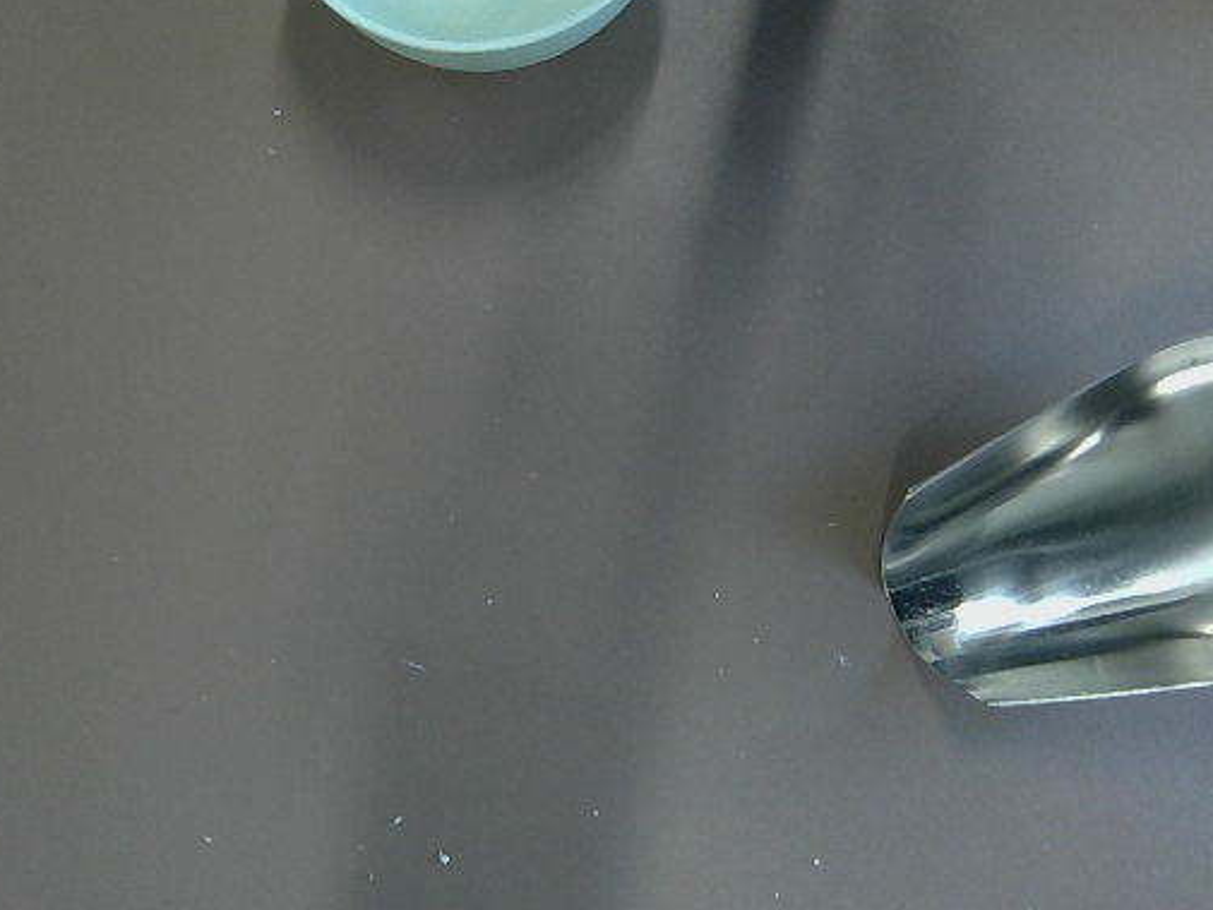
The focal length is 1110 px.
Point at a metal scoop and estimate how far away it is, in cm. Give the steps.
Position in the image: (1113, 551)
Endpoints: (1088, 389), (1121, 692)
Size in pixels = √((1121 - 1088)² + (692 - 389)²) = 305 px
Actual size ≈ 9.0 cm
Depth = focal length · actual size / size in pixels = 1110 · 9.0 / 305 = 32.8 cm
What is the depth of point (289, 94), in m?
0.401
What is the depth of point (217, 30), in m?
0.407
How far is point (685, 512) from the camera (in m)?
0.368
